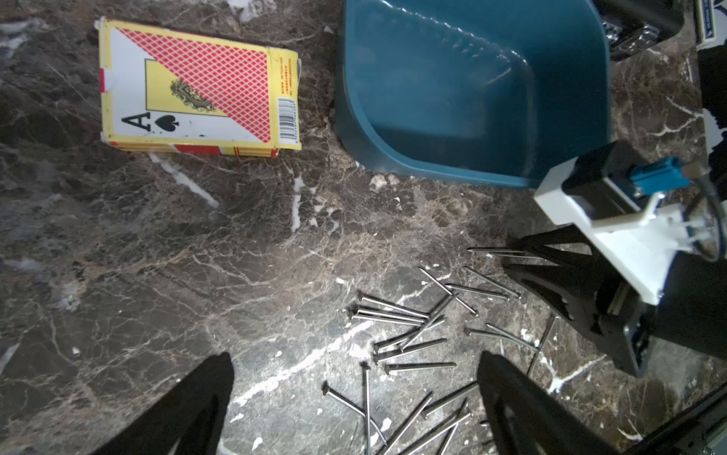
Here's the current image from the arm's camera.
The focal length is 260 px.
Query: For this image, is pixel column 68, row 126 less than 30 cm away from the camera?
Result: yes
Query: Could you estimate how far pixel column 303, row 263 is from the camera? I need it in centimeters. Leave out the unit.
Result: 19.3
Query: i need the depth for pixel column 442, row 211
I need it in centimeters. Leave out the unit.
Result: 24.1
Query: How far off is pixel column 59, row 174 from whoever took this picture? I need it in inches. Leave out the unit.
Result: 5.6
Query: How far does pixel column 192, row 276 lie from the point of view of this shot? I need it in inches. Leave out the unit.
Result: 6.5
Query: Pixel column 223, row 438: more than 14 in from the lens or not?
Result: no
